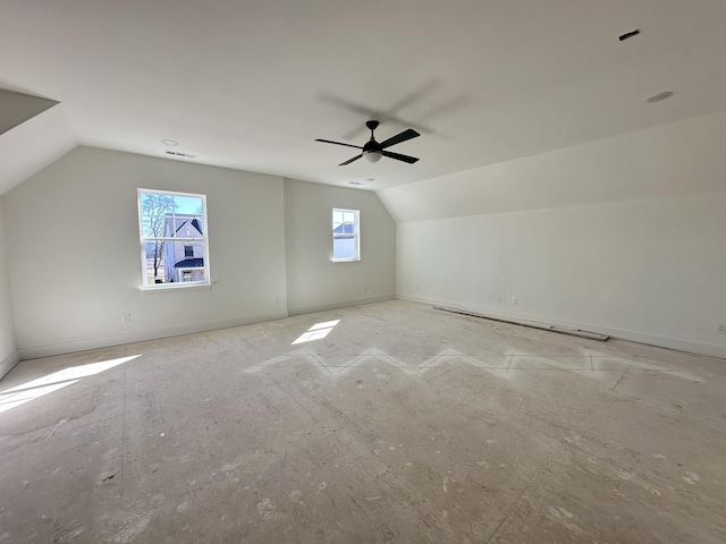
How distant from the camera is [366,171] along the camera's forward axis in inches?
201

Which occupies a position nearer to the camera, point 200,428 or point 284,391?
point 200,428

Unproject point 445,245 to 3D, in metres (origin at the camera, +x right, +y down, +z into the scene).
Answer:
(1.88, -0.61, 6.61)

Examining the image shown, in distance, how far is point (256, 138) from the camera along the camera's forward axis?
11.7 ft

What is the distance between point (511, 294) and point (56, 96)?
662 cm

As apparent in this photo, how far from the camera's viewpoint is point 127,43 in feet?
6.34

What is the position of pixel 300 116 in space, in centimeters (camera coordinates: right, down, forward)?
(-65, -160, 297)

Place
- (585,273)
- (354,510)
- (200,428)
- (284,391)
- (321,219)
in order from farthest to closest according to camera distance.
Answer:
(321,219) > (585,273) > (284,391) > (200,428) > (354,510)

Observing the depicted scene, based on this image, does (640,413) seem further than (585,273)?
No

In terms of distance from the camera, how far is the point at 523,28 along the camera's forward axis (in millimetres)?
1815

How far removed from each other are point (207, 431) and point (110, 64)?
112 inches

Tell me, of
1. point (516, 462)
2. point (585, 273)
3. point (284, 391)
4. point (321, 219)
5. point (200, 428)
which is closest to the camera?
point (516, 462)

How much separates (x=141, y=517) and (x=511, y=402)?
2681mm

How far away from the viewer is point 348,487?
1.68 metres

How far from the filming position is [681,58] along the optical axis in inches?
81.7

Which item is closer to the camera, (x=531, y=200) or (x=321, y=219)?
(x=531, y=200)

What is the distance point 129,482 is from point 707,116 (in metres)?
5.80

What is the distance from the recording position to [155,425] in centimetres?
229

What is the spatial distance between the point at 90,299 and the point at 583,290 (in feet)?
23.9

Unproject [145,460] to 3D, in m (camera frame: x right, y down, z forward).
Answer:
(-1.44, 1.25, 1.91)

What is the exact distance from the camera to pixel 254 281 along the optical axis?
5285mm

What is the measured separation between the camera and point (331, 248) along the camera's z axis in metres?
6.39

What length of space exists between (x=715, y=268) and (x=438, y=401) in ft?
13.1
